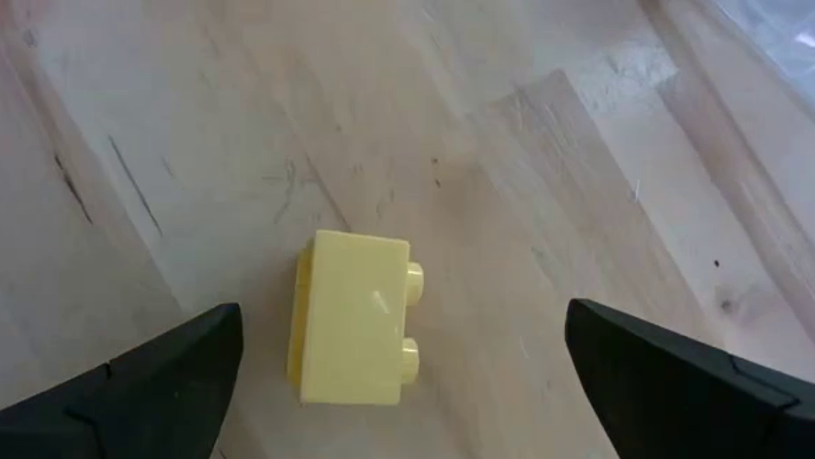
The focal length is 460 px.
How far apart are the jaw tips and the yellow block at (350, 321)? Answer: 3 cm.
